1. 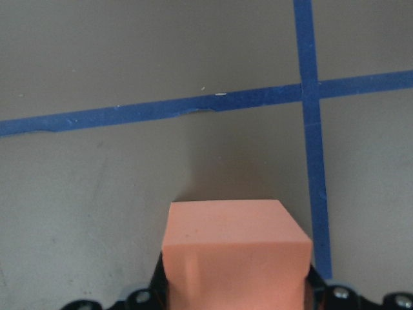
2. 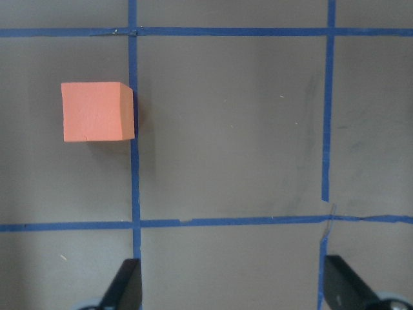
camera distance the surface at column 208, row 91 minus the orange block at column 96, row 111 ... 64 mm
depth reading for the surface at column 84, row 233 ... 381 mm
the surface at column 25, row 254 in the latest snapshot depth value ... 380 mm
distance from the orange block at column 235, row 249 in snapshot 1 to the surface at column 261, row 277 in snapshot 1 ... 16 mm
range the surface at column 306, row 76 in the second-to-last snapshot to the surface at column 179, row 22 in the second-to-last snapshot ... 75 mm
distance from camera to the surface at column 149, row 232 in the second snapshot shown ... 384 mm
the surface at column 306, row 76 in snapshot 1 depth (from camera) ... 167 mm
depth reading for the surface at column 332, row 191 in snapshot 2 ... 390 mm
